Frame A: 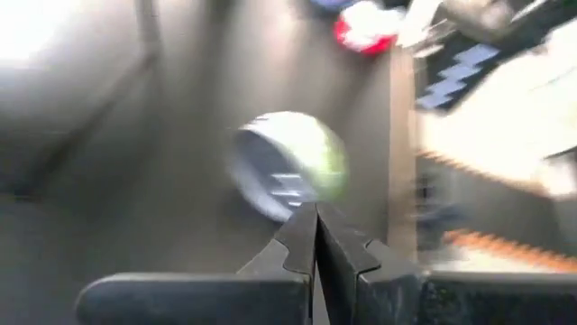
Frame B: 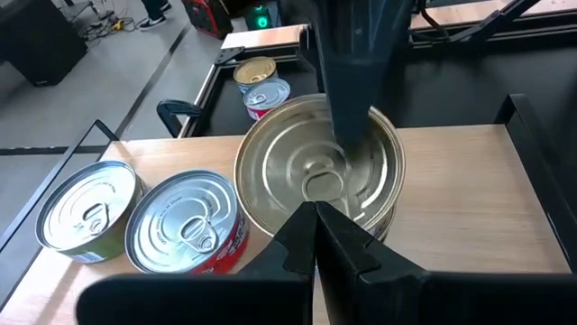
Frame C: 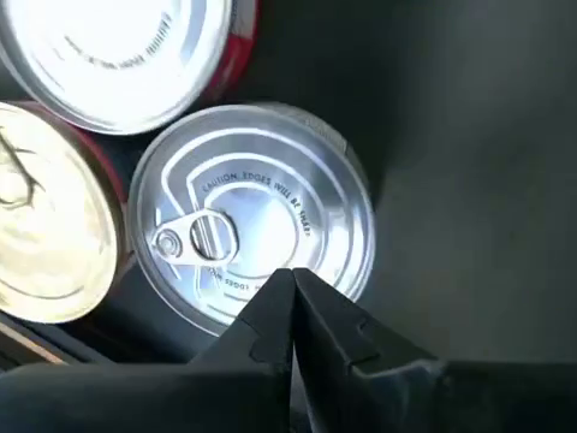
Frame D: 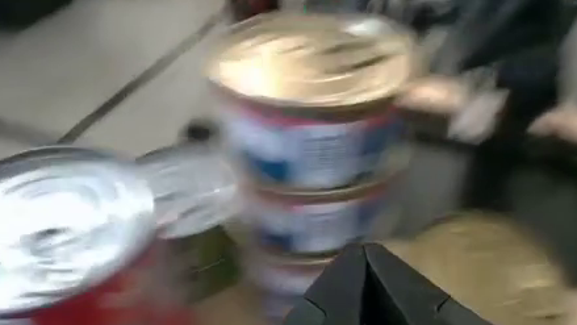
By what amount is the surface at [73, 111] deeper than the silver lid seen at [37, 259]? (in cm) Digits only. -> 204.7
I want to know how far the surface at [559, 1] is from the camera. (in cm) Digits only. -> 28.7
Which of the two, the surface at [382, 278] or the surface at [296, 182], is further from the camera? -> surface at [296, 182]
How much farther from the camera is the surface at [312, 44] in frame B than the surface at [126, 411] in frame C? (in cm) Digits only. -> 17.8
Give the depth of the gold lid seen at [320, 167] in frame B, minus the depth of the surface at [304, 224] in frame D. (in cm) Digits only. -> -2.6
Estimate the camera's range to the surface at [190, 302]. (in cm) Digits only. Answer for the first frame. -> 3.4
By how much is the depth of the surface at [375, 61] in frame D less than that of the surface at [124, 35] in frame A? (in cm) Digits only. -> 15.9
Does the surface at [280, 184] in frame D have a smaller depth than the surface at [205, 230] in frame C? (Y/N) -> N
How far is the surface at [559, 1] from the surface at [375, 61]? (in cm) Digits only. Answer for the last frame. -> 20.9
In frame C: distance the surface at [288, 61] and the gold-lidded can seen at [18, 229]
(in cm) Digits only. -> 11.6
